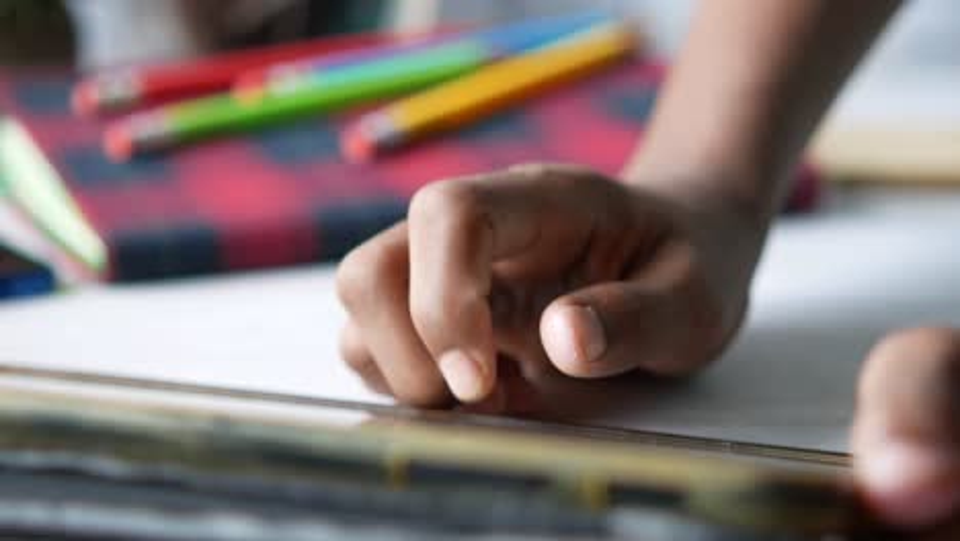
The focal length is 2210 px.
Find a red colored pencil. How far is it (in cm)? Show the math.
Position in the image: (200, 74)
Endpoints: (72, 103), (392, 33)
Size in the image = sqrt((392 - 72)^2 + (103 - 33)^2) = 328 px
Real size ≈ 10.3 cm
Depth = focal length * real size / size in the image = 2210 * 10.3 / 328 = 69.4 cm
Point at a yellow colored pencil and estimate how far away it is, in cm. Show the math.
Position in the image: (487, 91)
Endpoints: (343, 146), (634, 33)
Size in the image = sqrt((634 - 343)^2 + (146 - 33)^2) = 312 px
Real size ≈ 9.5 cm
Depth = focal length * real size / size in the image = 2210 * 9.5 / 312 = 67.3 cm
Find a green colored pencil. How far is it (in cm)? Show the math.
Position in the image: (290, 101)
Endpoints: (105, 142), (487, 56)
Size in the image = sqrt((487 - 105)^2 + (142 - 56)^2) = 392 px
Real size ≈ 11.8 cm
Depth = focal length * real size / size in the image = 2210 * 11.8 / 392 = 66.5 cm
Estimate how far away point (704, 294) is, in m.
0.485
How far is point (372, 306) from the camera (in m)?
0.468
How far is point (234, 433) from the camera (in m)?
0.351
